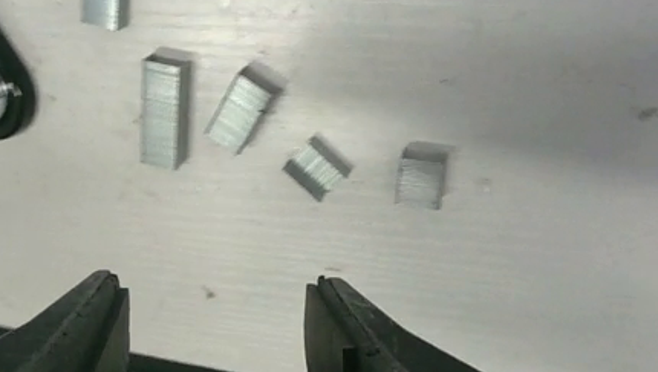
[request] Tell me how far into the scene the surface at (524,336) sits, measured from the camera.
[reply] 223 mm
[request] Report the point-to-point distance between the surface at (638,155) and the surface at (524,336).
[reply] 68 mm
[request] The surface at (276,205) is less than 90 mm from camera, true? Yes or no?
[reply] no
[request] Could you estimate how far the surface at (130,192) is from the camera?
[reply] 230 mm
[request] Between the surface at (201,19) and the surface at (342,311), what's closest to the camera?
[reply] the surface at (342,311)
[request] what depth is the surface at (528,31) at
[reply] 180 mm
